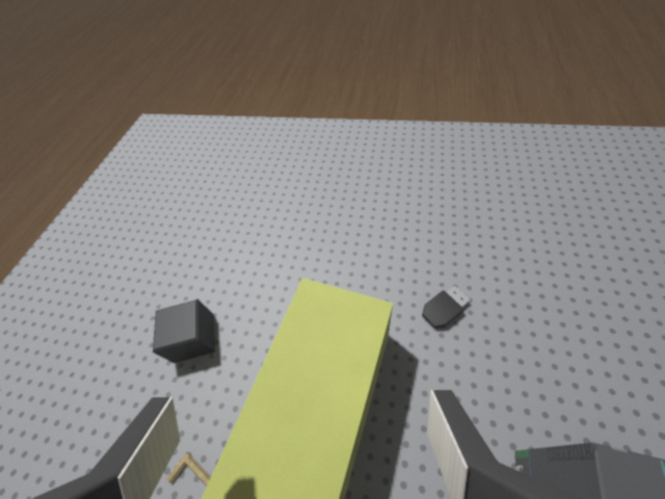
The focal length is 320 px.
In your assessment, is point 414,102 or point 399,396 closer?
point 399,396

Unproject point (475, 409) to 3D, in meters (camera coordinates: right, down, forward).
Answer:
(0.085, 0.095, 0.191)

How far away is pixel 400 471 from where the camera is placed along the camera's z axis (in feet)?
0.58

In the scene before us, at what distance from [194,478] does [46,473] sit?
0.09 meters

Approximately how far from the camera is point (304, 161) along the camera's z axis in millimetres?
329

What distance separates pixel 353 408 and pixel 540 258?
18.6 cm

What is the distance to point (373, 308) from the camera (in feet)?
0.58

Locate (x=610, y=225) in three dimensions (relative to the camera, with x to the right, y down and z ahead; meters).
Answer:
(0.218, -0.019, 0.252)

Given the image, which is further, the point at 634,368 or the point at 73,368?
the point at 73,368

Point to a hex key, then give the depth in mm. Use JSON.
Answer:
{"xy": [192, 467], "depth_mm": 186}

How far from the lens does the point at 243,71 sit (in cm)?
179.4

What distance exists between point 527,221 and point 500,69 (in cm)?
167.8

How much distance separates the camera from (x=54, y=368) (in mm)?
232

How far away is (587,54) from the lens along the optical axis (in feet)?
5.08

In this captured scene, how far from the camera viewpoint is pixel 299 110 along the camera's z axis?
1528 millimetres

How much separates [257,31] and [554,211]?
2.35m

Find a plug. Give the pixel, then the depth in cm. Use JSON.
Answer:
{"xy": [445, 308], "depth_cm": 22.0}

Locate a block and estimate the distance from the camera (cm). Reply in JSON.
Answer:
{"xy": [307, 400], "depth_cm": 15.5}

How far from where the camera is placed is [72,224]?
31.2 cm
